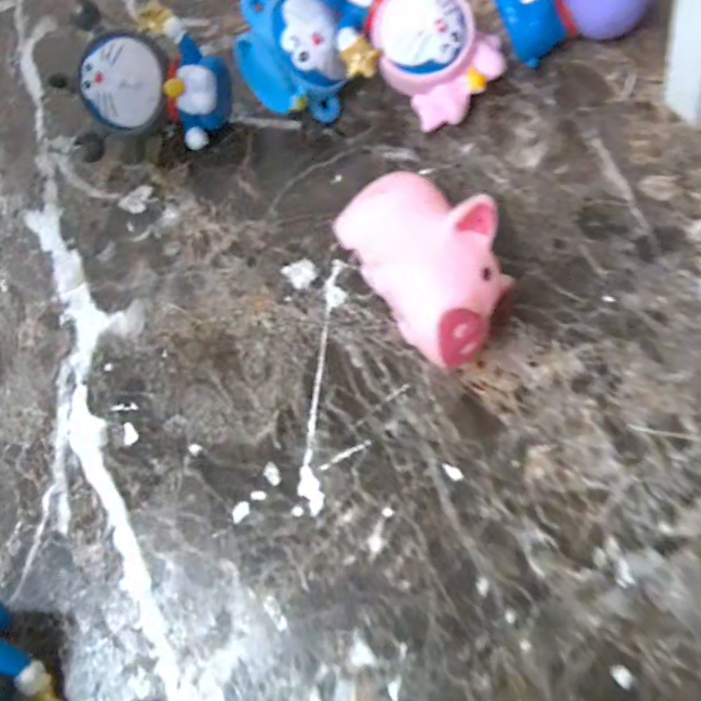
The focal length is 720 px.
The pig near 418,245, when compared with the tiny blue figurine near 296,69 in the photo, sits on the right.
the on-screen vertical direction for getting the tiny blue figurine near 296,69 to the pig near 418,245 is down
